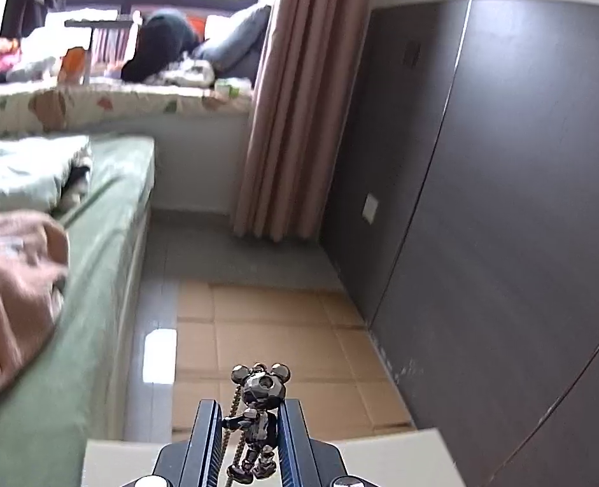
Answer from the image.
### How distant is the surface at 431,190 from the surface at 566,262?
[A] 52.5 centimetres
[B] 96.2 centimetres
A

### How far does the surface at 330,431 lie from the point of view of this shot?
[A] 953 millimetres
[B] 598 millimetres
A

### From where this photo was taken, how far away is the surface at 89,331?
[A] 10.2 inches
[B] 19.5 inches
B

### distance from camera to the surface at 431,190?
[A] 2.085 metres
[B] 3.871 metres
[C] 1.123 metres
C

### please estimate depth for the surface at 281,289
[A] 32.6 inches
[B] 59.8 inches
B

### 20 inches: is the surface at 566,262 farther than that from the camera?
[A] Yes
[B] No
A

